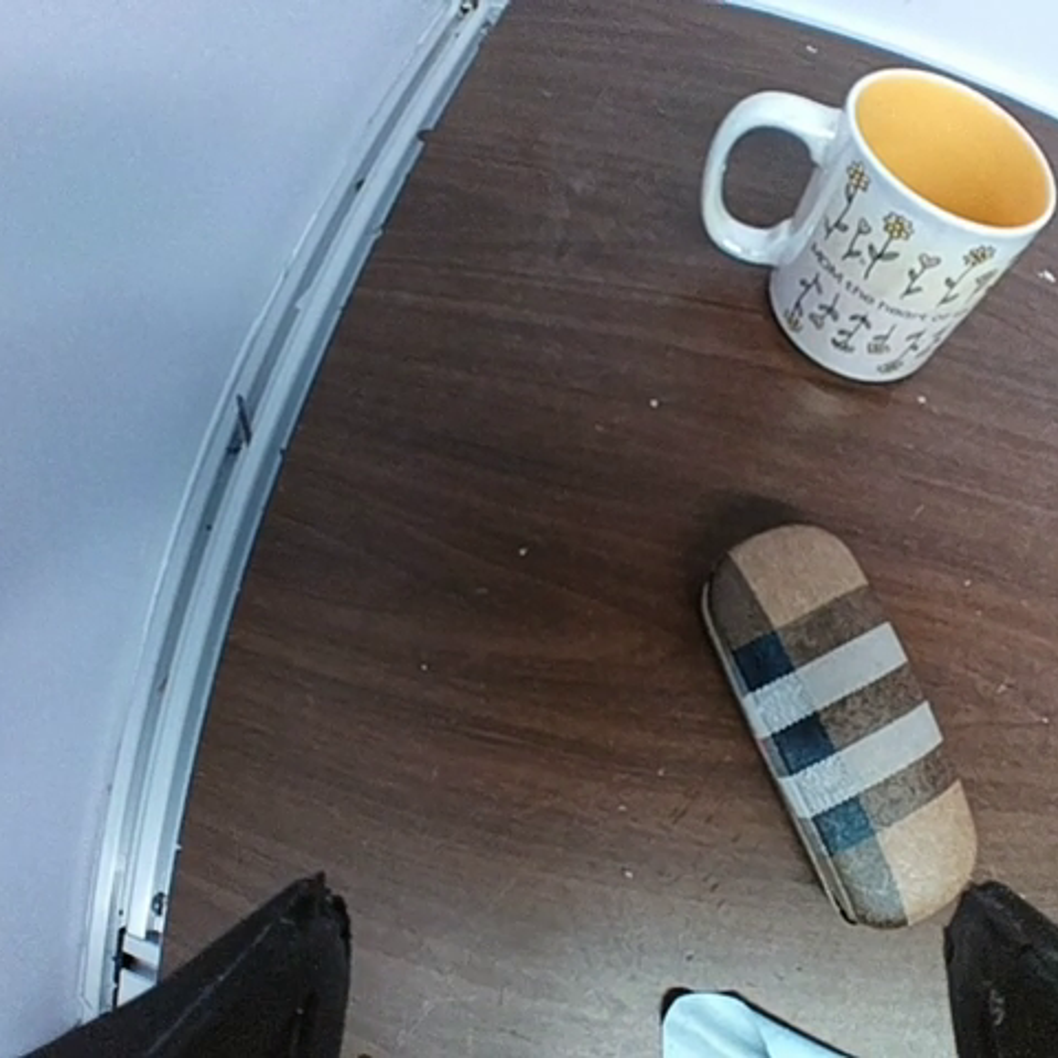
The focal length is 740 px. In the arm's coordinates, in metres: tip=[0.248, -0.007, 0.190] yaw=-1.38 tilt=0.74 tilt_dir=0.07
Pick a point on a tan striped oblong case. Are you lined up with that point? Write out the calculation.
Tan striped oblong case: at (834, 706)
Spot straight below the gripper: (595, 839)
Offset right in the image ≈ 0.081 m
Offset up in the image ≈ 0.047 m
Image right, in the arm's axes = (cos(yaw), sin(yaw)) = (cos(-1.38), sin(-1.38)) = (0.190, -0.982)
Image up, in the arm's axes = (-sin(yaw), cos(yaw)) = (0.982, 0.190)
Move = offset right * image right + offset up * image up = 0.081 * (0.190, -0.982) + 0.047 * (0.982, 0.190) = (0.062, -0.071) m
New position = tip + move = (0.248, -0.007) + (0.062, -0.071) = (0.310, -0.078) m
Distance to move = sqrt(0.062^2 + (-0.071)^2) = 0.094 m
Lined up (within 0.02 m)? 0.094 >= 0.02, so no
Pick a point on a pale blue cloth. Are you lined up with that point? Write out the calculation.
Pale blue cloth: at (706, 1026)
Spot straight below the gripper: (595, 839)
Offset right in the image ≈ 0.042 m
Offset up in the image ≈ -0.075 m
Image right, in the arm's axes = (cos(yaw), sin(yaw)) = (cos(-1.38), sin(-1.38)) = (0.190, -0.982)
Image up, in the arm's axes = (-sin(yaw), cos(yaw)) = (0.982, 0.190)
Move = offset right * image right + offset up * image up = 0.042 * (0.190, -0.982) + (-0.075) * (0.982, 0.190) = (-0.066, -0.055) m
New position = tip + move = (0.248, -0.007) + (-0.066, -0.055) = (0.182, -0.062) m
Distance to move = sqrt((-0.066)^2 + (-0.055)^2) = 0.086 m
Lined up (within 0.02 m)? 0.086 >= 0.02, so no
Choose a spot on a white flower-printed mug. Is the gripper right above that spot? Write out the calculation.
White flower-printed mug: at (882, 203)
Spot straight below the gripper: (595, 839)
Offset right in the image ≈ 0.088 m
Offset up in the image ≈ 0.206 m
Image right, in the arm's axes = (cos(yaw), sin(yaw)) = (cos(-1.38), sin(-1.38)) = (0.190, -0.982)
Image up, in the arm's axes = (-sin(yaw), cos(yaw)) = (0.982, 0.190)
Move = offset right * image right + offset up * image up = 0.088 * (0.190, -0.982) + 0.206 * (0.982, 0.190) = (0.219, -0.047) m
New position = tip + move = (0.248, -0.007) + (0.219, -0.047) = (0.467, -0.054) m
Distance to move = sqrt(0.219^2 + (-0.047)^2) = 0.224 m
Lined up (within 0.02 m)? 0.224 >= 0.02, so no
